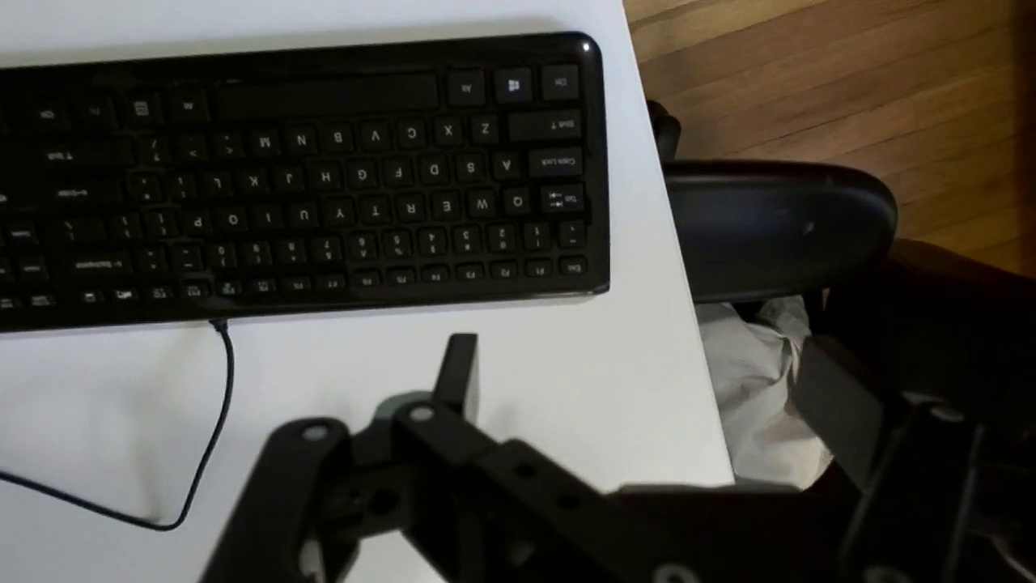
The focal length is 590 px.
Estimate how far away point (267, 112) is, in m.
0.30
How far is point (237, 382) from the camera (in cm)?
36.4
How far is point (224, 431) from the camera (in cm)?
37.3
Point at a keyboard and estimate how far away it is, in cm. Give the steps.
Pixel: (350, 176)
Endpoints: (291, 50), (308, 311)
Apparent span = √((308 − 291)² + (311 − 50)²) = 262 px
Physical span ≈ 13.7 cm
Distance from the camera = focal length × physical span ÷ apparent span = 590 × 13.7 ÷ 262 = 30.9 cm
